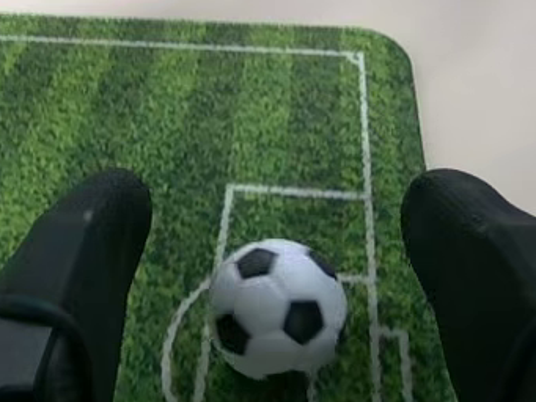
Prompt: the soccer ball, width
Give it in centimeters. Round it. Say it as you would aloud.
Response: two centimetres

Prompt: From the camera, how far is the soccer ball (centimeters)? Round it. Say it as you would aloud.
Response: ten centimetres

